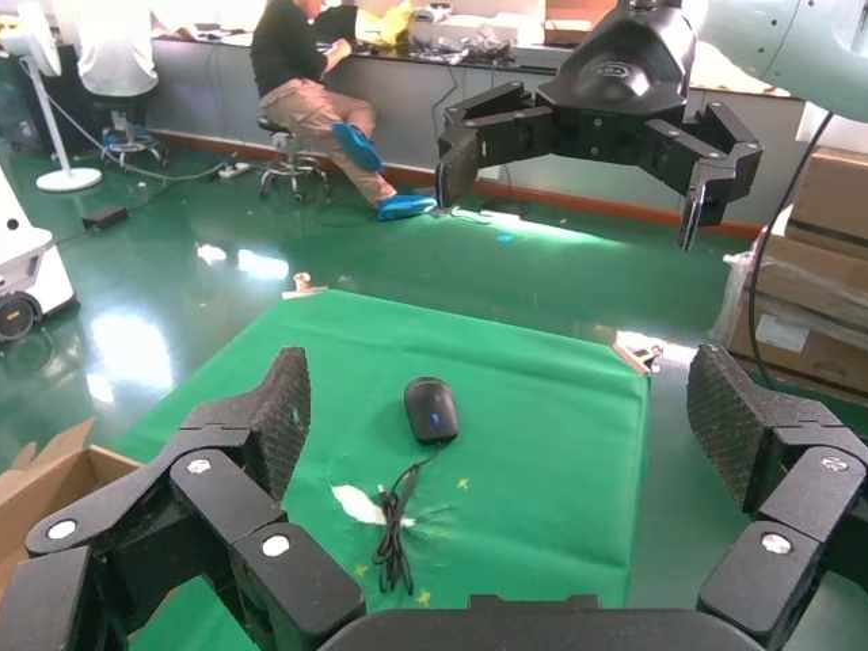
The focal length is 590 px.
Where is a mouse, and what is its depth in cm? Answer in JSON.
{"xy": [431, 408], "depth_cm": 74.2}
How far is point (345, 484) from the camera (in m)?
0.668
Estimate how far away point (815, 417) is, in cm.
12.0
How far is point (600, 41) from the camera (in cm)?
35.9
